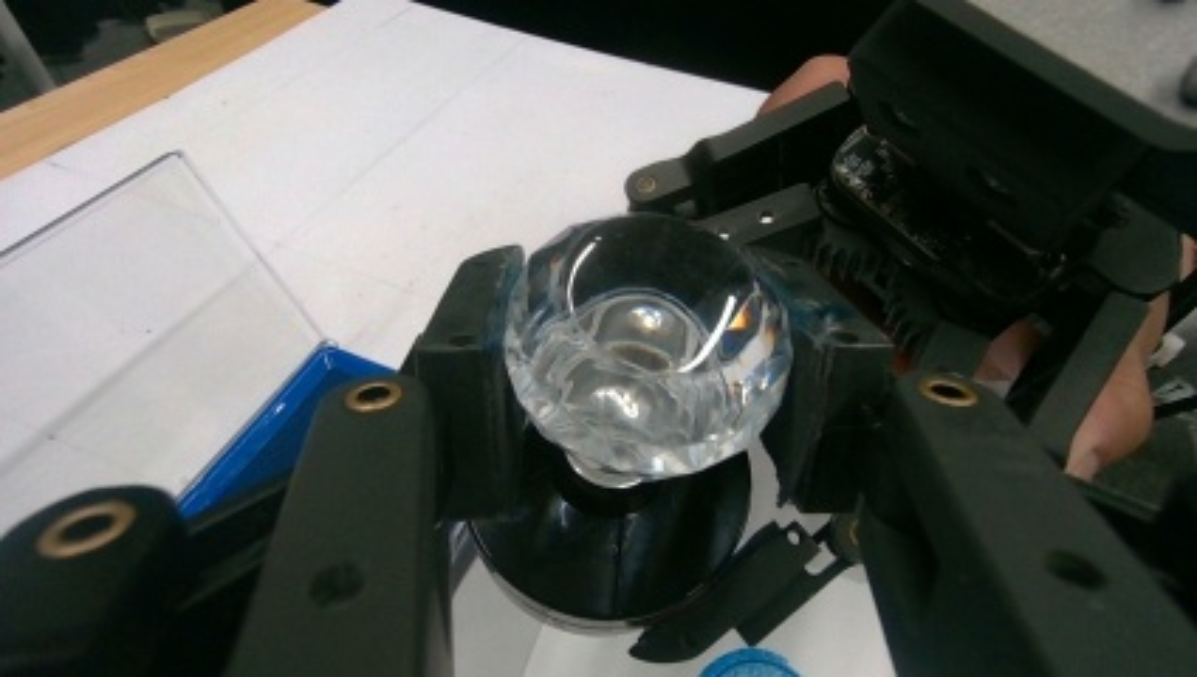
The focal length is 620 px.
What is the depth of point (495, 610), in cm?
19.6
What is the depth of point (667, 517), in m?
0.10
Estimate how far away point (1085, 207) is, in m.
0.09
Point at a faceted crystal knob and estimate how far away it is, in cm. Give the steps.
Pixel: (645, 339)
Edge pixels: (622, 219), (673, 474)
Size in the image = √((673 − 622)² + (474 − 219)²) = 260 px
Real size ≈ 4.1 cm
Depth = focal length × real size / size in the image = 620 × 4.1 / 260 = 9.8 cm
